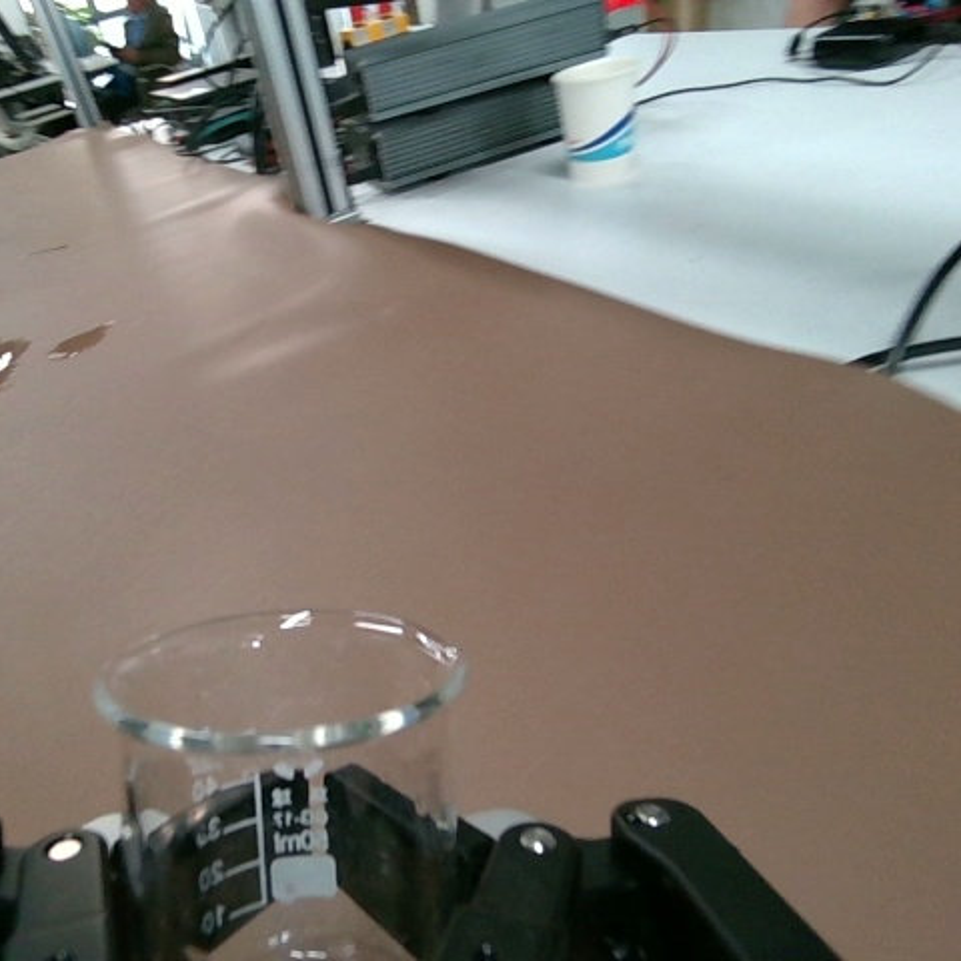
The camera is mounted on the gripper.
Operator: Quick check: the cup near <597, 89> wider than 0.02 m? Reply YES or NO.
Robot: YES
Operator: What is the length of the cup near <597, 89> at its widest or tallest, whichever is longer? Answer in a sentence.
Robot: The maximum extent of the cup near <597, 89> is roughly 0.097 m.
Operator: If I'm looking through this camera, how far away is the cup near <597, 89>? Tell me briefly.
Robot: The camera depth at the cup near <597, 89> is 0.615 m.
